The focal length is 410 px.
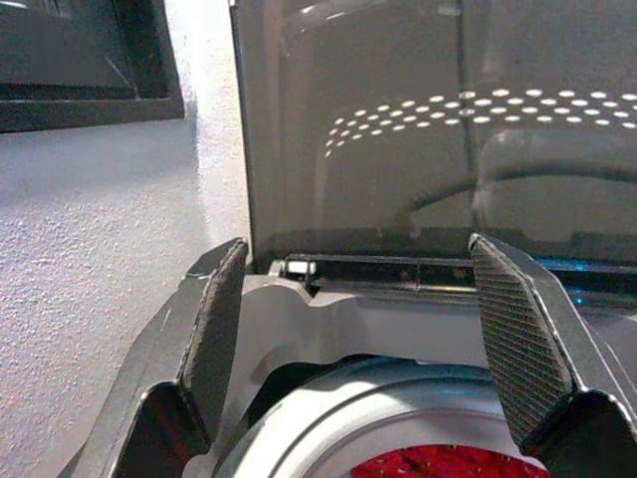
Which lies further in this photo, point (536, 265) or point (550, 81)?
point (550, 81)

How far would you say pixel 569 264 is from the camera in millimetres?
327

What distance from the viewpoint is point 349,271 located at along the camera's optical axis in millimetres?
382

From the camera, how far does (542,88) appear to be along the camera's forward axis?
30.3 centimetres

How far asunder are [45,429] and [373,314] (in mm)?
307

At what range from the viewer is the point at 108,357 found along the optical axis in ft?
1.379

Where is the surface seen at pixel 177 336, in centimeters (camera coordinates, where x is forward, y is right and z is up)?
(7.3, -2.6, -1.8)

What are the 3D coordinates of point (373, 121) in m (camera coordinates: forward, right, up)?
(0.345, 0.046, 0.097)

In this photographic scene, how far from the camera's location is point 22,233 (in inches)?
13.08

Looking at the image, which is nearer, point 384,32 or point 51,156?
point 384,32

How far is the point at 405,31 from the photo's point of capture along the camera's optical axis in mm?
314

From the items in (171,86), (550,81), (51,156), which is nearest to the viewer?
(550,81)

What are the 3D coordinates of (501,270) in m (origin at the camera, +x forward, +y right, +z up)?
(0.093, 0.042, -0.008)

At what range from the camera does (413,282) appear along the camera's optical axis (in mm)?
363

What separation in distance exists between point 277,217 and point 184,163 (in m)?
0.211

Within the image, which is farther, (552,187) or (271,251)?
(271,251)

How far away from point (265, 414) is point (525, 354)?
1.166ft

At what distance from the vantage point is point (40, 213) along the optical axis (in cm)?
34.6

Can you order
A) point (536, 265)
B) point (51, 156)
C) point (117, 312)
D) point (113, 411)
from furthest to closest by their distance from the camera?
1. point (117, 312)
2. point (51, 156)
3. point (536, 265)
4. point (113, 411)

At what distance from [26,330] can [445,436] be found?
42.1 centimetres

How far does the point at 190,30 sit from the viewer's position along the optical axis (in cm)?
49.8

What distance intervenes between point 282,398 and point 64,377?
0.664ft
